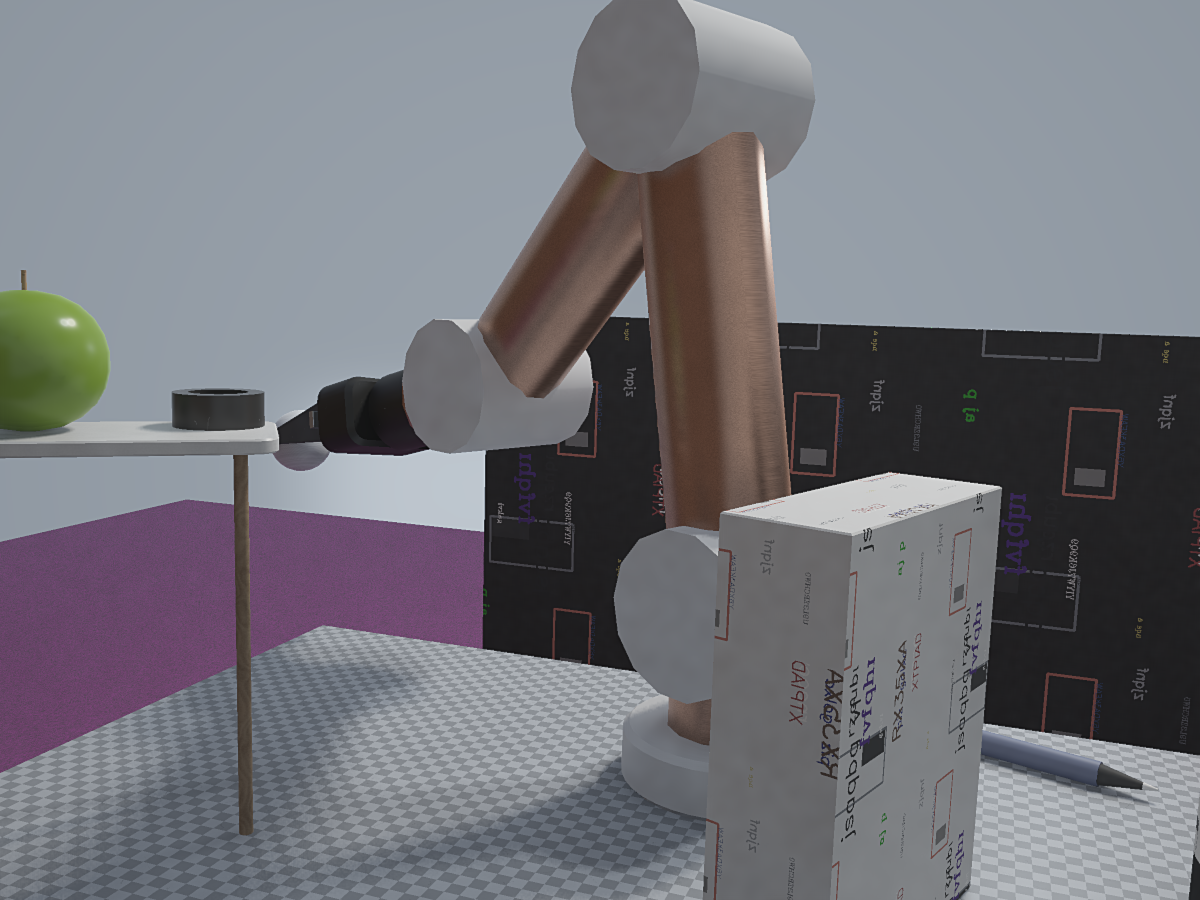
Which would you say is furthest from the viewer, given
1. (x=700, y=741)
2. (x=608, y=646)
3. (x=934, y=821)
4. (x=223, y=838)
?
(x=608, y=646)

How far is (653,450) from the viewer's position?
1209mm

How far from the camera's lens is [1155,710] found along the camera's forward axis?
106.4 cm

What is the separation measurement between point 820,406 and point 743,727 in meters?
0.734

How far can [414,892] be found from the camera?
538mm

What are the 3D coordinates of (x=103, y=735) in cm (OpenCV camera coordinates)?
(-32.5, 18.7, 71.6)

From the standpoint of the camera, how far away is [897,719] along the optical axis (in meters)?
0.460

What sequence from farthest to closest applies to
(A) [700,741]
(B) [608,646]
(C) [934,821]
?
(B) [608,646], (A) [700,741], (C) [934,821]

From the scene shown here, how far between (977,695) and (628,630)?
0.677 feet

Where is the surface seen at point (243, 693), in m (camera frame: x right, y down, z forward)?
(-0.189, 0.129, 0.579)

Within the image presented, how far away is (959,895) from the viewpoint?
546 millimetres

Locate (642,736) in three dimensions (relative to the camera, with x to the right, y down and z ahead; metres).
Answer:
(0.025, 0.171, 0.651)

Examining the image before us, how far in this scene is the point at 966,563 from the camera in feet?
1.651

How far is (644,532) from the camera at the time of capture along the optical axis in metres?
1.224

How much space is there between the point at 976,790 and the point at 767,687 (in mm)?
183

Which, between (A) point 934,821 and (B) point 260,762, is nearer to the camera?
(A) point 934,821

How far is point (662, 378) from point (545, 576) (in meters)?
0.664

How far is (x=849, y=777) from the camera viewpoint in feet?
1.405

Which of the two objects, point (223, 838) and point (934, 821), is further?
point (223, 838)

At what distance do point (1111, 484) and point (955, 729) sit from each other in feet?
2.090

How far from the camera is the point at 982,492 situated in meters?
0.511

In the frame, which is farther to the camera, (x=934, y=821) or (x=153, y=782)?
(x=153, y=782)

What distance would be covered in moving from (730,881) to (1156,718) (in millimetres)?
784
